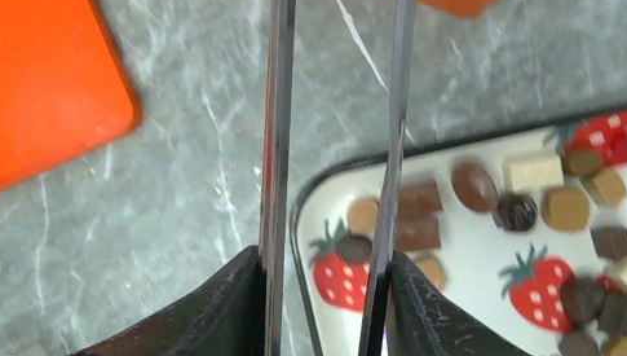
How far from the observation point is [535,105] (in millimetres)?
363

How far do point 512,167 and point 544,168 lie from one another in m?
0.020

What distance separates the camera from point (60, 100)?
383mm

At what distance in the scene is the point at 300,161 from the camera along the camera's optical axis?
37.6 cm

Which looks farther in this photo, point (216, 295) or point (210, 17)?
point (210, 17)

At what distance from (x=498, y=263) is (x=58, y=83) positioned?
0.316 meters

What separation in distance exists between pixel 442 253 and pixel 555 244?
0.247 feet

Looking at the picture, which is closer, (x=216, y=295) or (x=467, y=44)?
(x=216, y=295)

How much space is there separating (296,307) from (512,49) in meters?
0.224

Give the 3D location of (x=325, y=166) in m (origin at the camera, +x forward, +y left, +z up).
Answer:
(0.375, -0.009, 0.008)

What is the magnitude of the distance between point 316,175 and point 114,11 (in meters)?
0.175

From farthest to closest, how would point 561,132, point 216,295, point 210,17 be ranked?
point 210,17 → point 561,132 → point 216,295

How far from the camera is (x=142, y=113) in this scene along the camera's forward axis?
0.383 meters

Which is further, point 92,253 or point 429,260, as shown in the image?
point 92,253

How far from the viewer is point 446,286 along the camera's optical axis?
1.205 feet

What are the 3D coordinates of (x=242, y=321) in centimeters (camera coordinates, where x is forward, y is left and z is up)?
(11.1, 1.4, -2.8)

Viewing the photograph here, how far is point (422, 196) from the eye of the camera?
35.3cm

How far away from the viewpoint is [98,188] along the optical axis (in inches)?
15.23

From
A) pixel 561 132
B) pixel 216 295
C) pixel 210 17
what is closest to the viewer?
pixel 216 295

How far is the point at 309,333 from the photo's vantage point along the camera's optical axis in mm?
378

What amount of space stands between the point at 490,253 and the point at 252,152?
0.173 meters

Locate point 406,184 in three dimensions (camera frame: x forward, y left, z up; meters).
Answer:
(0.361, -0.061, -0.004)

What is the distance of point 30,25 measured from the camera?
15.06 inches
